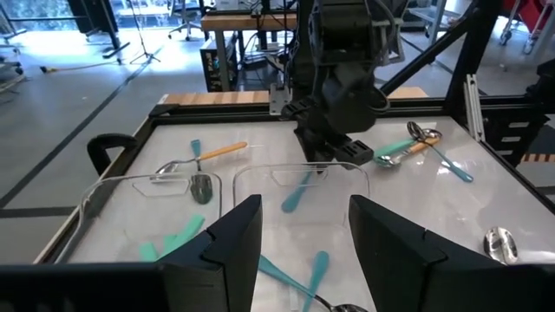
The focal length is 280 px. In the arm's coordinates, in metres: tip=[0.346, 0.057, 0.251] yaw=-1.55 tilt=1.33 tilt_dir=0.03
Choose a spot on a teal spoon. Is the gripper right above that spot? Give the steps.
Teal spoon: at (321, 263)
Spot straight below the gripper: below the image
Offset right in the image ~ 0.033 m
Offset up in the image ~ 0.143 m
Image right, in the arm's axes = (cos(yaw), sin(yaw)) = (cos(-1.55), sin(-1.55)) = (0.021, -1.000)
Image up, in the arm's axes = (-sin(yaw), cos(yaw)) = (1.000, 0.021)
Move = offset right * image right + offset up * image up = 0.033 * (0.021, -1.000) + 0.143 * (1.000, 0.021) = (0.144, -0.030) m
Goal = tip + move = (0.346, 0.057) + (0.144, -0.030) = (0.490, 0.027) m
Length of the move = sqrt(0.144**2 + (-0.030)**2) = 0.147 m
Lined up (within 0.02 m)? 0.147 >= 0.02, so no
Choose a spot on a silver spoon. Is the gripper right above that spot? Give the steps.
Silver spoon: at (499, 246)
Spot straight below the gripper: below the image
Offset right in the image ~ 0.266 m
Offset up in the image ~ 0.156 m
Image right, in the arm's axes = (cos(yaw), sin(yaw)) = (cos(-1.55), sin(-1.55)) = (0.021, -1.000)
Image up, in the arm's axes = (-sin(yaw), cos(yaw)) = (1.000, 0.021)
Move = offset right * image right + offset up * image up = 0.266 * (0.021, -1.000) + 0.156 * (1.000, 0.021) = (0.162, -0.263) m
Goal = tip + move = (0.346, 0.057) + (0.162, -0.263) = (0.508, -0.206) m
Length of the move = sqrt(0.162**2 + (-0.263)**2) = 0.309 m
Lined up (within 0.02 m)? 0.309 >= 0.02, so no
